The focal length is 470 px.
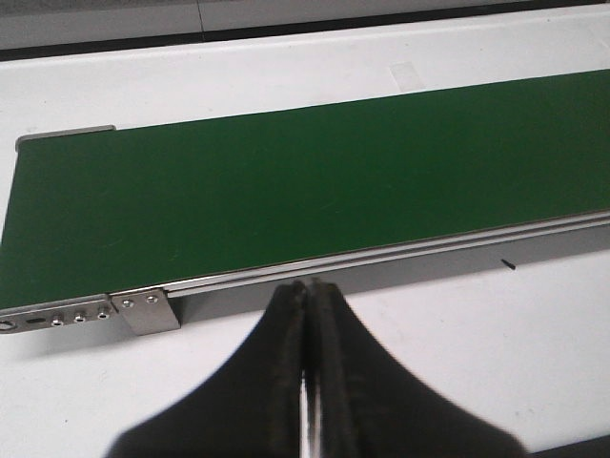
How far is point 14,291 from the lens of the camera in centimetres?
30.8

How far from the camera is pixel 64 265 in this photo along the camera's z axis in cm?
32.0

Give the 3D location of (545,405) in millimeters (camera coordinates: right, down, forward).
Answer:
(175, 143, 343)

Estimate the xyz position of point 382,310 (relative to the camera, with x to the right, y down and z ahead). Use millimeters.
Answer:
(63, 84, 383)

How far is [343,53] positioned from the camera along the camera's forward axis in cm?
56.2

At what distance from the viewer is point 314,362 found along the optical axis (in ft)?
0.32

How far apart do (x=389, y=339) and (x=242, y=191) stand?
0.16 metres

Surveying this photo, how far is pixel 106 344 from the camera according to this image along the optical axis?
361mm

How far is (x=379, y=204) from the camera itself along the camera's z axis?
354mm

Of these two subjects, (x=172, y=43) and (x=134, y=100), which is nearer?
(x=134, y=100)

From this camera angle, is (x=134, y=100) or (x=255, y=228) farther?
(x=134, y=100)

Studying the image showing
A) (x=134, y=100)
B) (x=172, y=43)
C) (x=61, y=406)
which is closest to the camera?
(x=61, y=406)

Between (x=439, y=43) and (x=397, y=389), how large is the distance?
0.58 metres

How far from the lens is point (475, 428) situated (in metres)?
0.06

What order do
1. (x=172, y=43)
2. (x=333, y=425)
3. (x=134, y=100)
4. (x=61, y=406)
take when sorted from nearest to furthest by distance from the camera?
1. (x=333, y=425)
2. (x=61, y=406)
3. (x=134, y=100)
4. (x=172, y=43)

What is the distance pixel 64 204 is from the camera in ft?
1.14

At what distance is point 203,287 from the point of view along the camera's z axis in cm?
32.7

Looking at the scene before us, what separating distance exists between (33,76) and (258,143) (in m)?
0.31

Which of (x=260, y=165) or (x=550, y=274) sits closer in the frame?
(x=260, y=165)

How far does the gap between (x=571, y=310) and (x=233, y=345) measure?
0.898 feet

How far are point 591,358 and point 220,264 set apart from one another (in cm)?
29.2

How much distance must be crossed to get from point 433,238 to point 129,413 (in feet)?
0.82

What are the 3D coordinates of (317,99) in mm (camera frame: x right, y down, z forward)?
(13, -120, 518)
